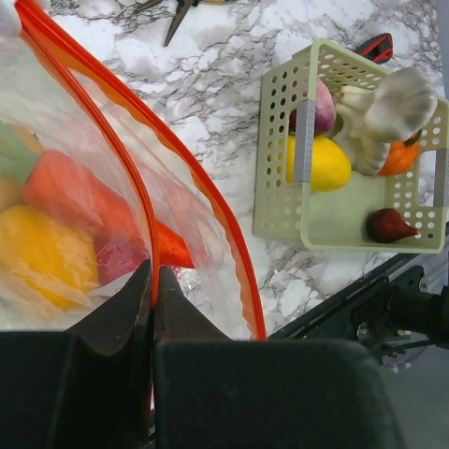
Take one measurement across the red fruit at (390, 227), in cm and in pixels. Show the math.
True size ≈ 4.7 cm
Opposite edges: (385, 209), (395, 241)
Apparent size = √((395 − 385)² + (241 − 209)²) = 34 px
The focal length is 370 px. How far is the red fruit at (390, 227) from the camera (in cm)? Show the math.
Distance = focal length × true size ÷ apparent size = 370 × 4.7 ÷ 34 = 51.1 cm
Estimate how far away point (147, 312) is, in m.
0.095
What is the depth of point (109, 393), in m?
0.051
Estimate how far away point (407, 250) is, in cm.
47.2
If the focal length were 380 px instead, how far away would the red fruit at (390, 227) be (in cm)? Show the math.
Distance = focal length × true size ÷ apparent size = 380 × 4.7 ÷ 34 = 52.5 cm
